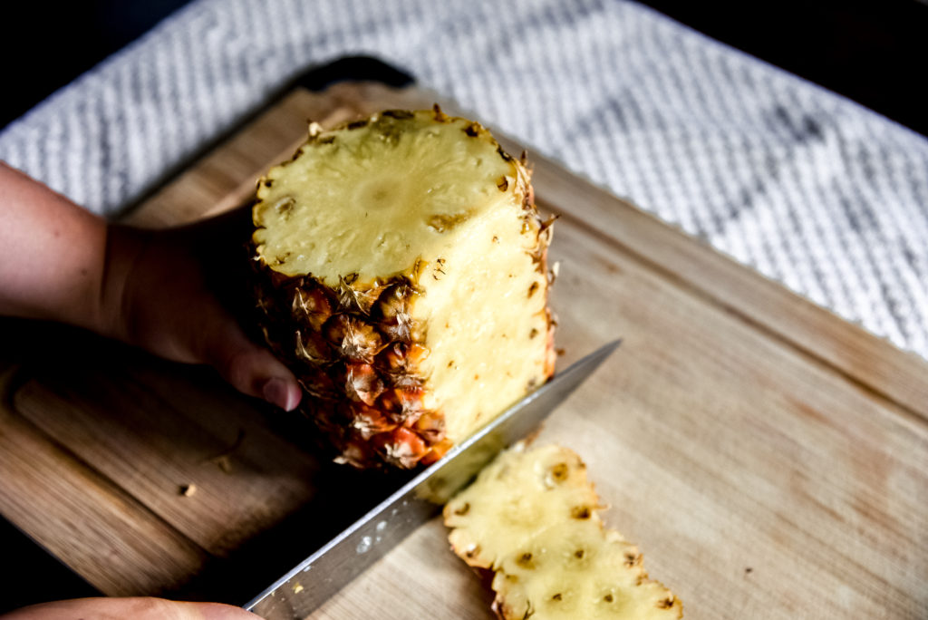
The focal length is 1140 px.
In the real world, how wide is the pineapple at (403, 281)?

Around 11.5 cm across.

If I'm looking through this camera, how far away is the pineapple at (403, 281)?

About 42.6 cm from the camera.

